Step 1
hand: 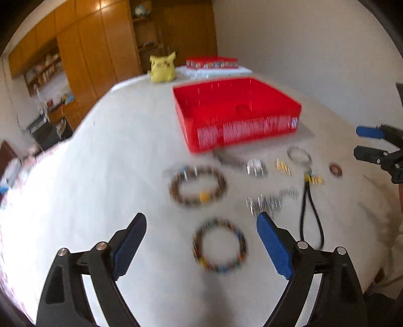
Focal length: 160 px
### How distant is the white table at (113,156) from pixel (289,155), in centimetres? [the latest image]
35.9 centimeters

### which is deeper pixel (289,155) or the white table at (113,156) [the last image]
the white table at (113,156)

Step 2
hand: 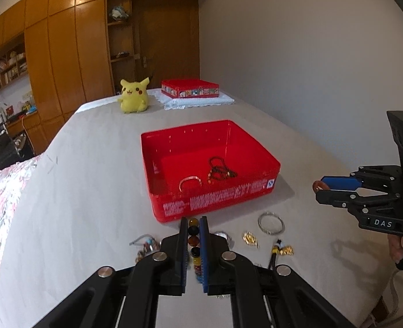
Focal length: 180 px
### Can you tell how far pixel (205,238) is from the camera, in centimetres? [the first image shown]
17.2 centimeters

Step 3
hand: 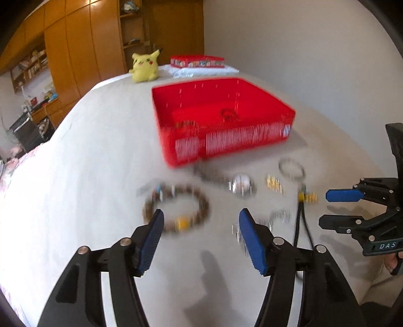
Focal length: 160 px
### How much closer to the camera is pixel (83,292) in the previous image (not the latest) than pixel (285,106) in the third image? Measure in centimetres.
22.2 centimeters

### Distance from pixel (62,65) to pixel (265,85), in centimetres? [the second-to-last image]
224.7 centimeters

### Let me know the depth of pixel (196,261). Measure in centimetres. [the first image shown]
15.3 centimeters

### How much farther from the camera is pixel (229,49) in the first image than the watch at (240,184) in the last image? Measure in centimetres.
159.3 centimeters

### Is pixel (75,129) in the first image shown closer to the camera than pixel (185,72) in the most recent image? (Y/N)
N

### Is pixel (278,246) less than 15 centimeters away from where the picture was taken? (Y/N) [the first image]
Y

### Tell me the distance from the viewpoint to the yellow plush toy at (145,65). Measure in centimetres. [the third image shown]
54.2 centimeters

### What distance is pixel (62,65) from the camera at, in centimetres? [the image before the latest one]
136.7 centimeters

